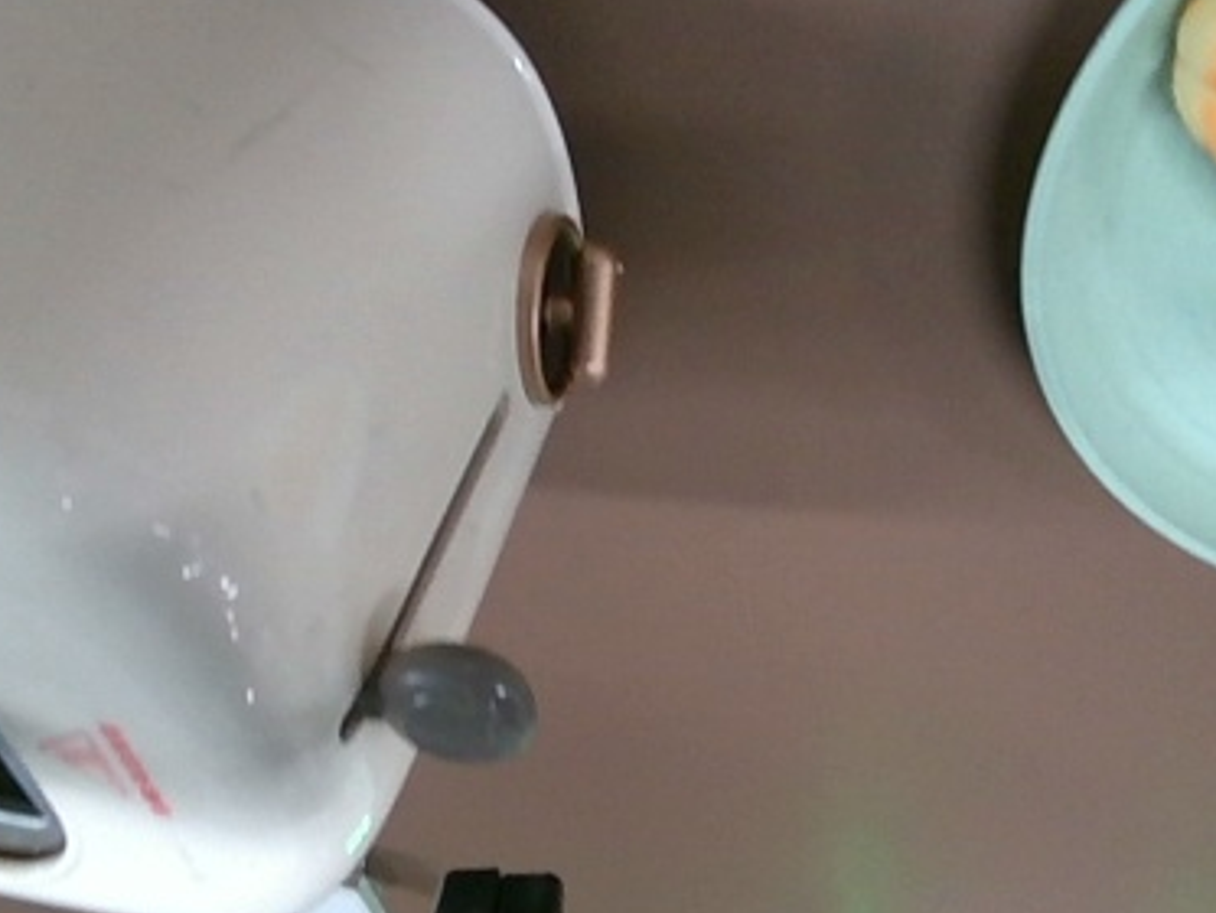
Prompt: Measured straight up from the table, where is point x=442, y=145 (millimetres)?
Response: about 55 mm

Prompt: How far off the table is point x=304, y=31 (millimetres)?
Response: about 49 mm

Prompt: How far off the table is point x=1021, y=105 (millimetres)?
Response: about 0 mm

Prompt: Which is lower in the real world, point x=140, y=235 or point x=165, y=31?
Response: point x=165, y=31

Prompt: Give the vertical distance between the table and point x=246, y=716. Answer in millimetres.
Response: about 155 mm

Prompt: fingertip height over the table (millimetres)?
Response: about 174 mm

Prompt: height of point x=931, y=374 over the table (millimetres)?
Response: about 0 mm

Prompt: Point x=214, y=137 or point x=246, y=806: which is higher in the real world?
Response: point x=246, y=806

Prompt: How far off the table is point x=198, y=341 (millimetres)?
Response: about 123 mm

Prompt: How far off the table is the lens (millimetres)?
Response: about 242 mm

